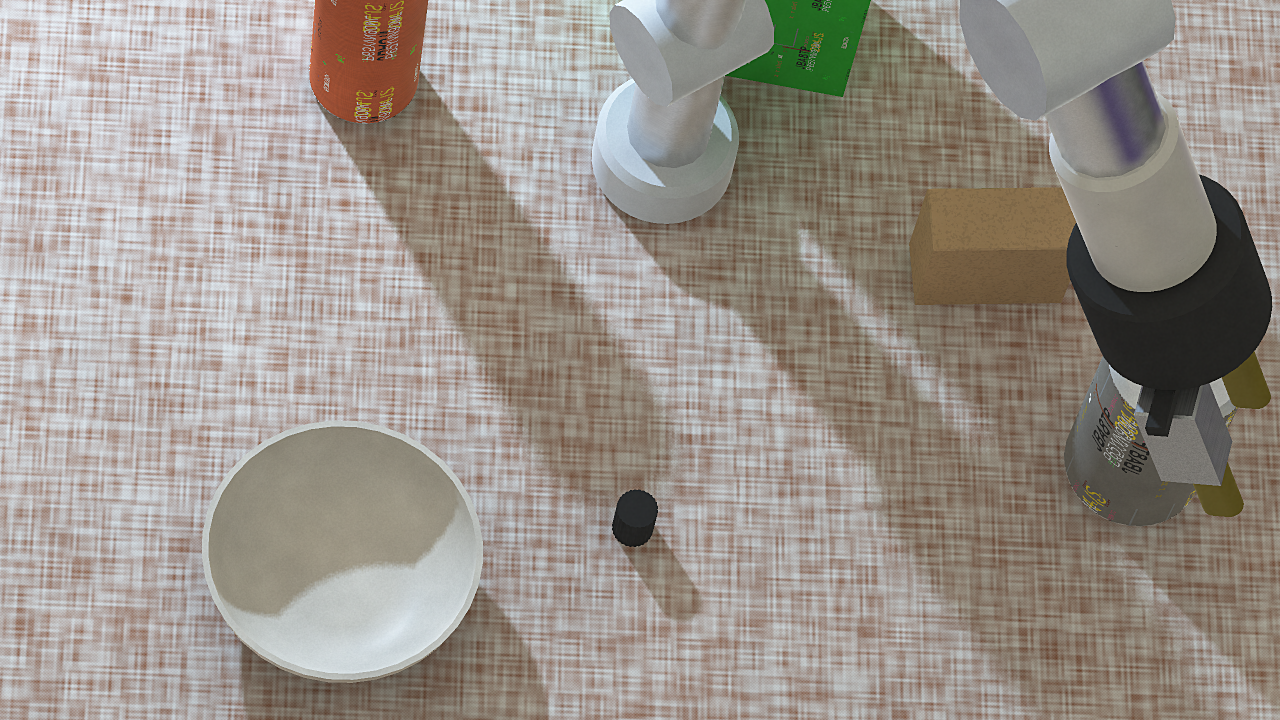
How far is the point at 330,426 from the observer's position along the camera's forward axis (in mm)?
2278

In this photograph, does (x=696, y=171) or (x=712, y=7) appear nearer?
(x=712, y=7)

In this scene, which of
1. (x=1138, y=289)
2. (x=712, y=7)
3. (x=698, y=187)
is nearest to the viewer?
(x=1138, y=289)

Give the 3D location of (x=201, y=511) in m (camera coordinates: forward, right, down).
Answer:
(2.296, -0.204, 0.071)

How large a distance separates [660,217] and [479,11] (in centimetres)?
14.5

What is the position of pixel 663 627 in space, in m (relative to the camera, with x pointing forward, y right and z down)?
(2.294, 0.011, 0.124)

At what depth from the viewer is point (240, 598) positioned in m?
2.26

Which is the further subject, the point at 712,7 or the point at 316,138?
the point at 316,138

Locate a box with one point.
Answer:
[991, 246]

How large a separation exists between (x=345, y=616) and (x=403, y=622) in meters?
0.03

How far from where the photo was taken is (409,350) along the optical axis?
2342mm

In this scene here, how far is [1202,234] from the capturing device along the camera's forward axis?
6.032 feet

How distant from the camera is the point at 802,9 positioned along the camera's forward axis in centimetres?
235.2

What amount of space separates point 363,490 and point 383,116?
19.8cm

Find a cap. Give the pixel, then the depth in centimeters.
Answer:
[635, 518], 229.1 centimeters

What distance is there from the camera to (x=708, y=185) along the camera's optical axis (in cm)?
235.9

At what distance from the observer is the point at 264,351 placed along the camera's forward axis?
2.33 meters

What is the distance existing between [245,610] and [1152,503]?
42.7cm

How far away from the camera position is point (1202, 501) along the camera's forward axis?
1.96m
